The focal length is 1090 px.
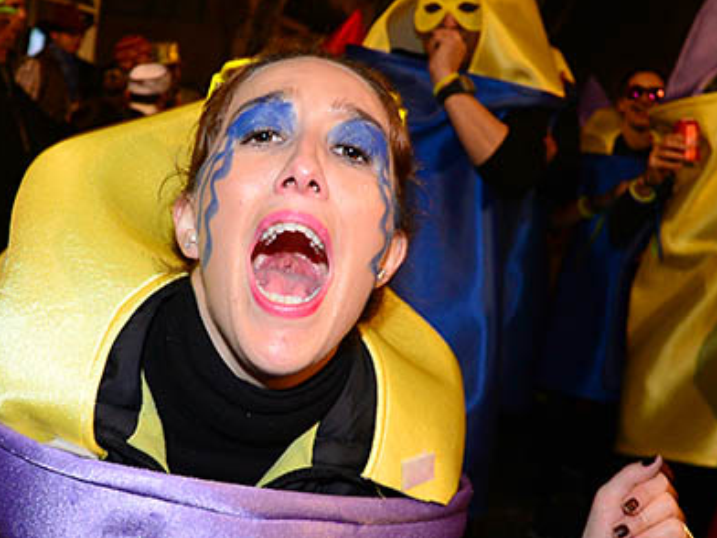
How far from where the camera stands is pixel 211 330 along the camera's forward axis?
4.94 feet

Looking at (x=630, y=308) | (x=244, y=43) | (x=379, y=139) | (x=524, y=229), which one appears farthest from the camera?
(x=244, y=43)

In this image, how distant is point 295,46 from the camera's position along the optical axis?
1.76m

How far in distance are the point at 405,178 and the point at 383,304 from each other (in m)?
0.23

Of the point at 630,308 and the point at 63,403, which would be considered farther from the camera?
the point at 630,308

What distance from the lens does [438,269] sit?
3173 millimetres

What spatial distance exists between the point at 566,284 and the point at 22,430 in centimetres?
385

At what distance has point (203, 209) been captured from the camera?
1531 millimetres

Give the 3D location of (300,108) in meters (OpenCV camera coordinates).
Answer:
(-0.08, -0.23, 1.57)

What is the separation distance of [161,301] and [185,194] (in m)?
0.19

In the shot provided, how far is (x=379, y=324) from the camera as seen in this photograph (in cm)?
178

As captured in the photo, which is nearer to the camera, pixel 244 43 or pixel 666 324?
pixel 666 324

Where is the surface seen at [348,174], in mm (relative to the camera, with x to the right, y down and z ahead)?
(-16, -130, 1545)

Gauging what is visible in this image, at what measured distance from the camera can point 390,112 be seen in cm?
169

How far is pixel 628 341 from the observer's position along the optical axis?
13.5ft

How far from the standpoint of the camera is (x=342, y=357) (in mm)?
1566

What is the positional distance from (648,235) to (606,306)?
1.34 ft

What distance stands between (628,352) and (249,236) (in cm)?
290

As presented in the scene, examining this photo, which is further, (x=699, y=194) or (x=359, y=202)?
(x=699, y=194)

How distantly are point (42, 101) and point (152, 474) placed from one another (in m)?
4.39

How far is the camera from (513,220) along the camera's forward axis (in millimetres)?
3393

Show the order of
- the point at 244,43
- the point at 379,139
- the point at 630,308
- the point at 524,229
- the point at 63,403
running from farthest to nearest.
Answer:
the point at 244,43 > the point at 630,308 > the point at 524,229 > the point at 379,139 > the point at 63,403

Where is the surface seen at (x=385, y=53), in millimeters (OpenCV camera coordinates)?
(74, -647, 3389)
